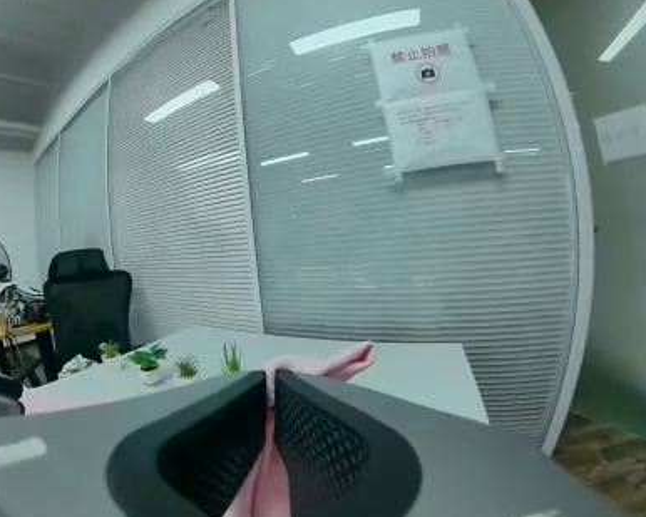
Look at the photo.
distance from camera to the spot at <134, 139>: 1.102 metres.
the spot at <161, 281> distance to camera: 1.126 metres.
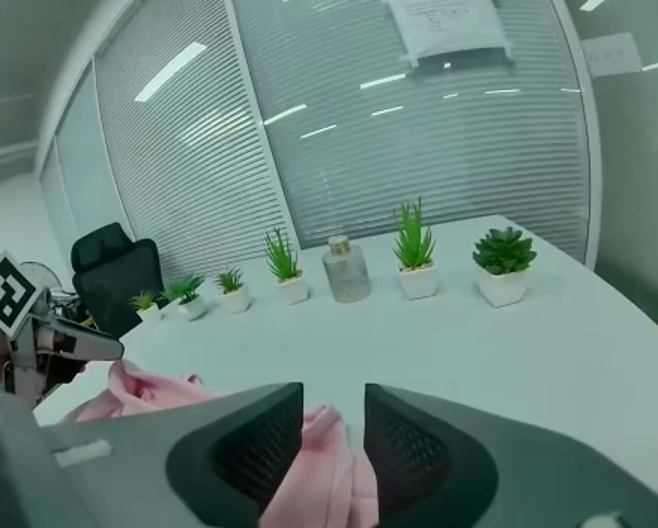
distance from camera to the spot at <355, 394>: 0.187 metres.
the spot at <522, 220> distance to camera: 0.604 metres.
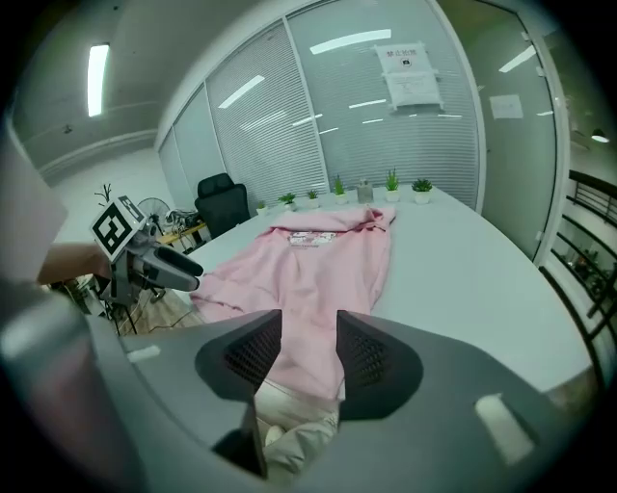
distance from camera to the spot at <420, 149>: 0.688 metres.
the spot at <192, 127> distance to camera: 1.294 metres.
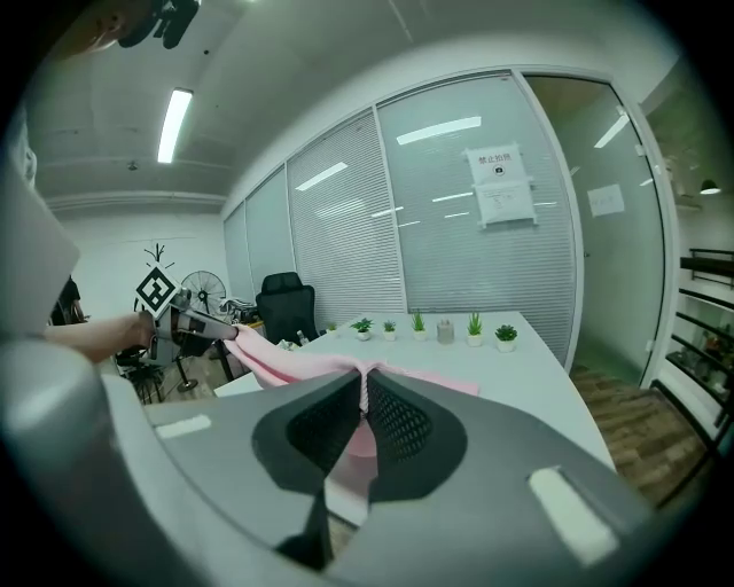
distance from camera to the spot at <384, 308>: 1.264 metres.
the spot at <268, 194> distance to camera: 1.794 metres.
